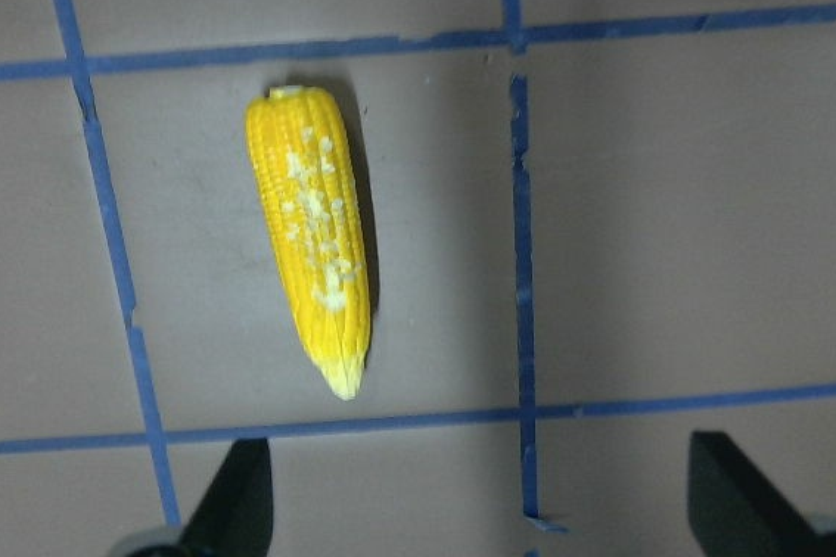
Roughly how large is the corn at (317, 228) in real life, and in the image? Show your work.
True size: about 17.8 cm
Edges: (283, 88), (358, 390)
Apparent size = sqrt((358 - 283)^2 + (390 - 88)^2) = 311 px
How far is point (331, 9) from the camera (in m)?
0.36
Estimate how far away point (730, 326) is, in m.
0.42
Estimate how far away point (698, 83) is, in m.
0.38
